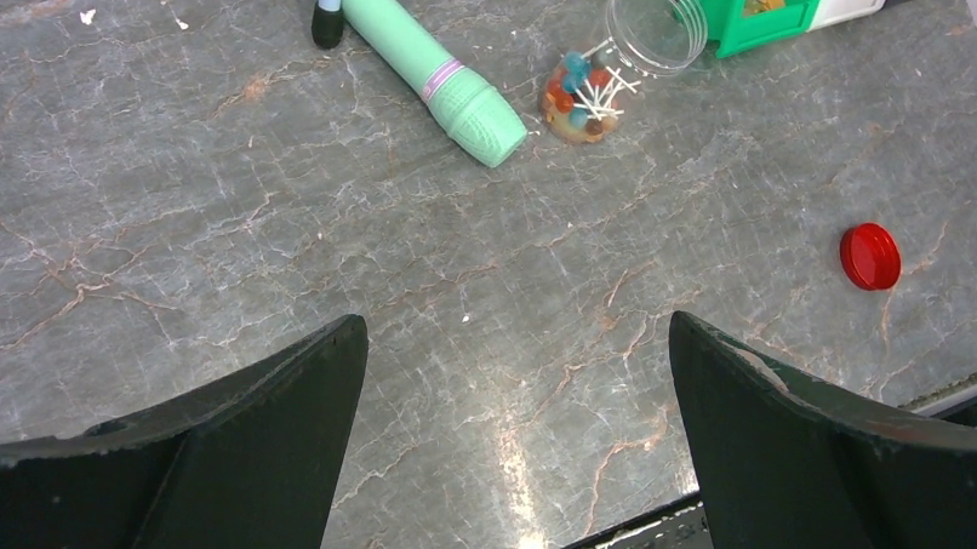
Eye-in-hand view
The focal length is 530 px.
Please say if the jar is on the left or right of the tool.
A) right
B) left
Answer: A
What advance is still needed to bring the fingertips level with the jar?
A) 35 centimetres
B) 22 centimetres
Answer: B
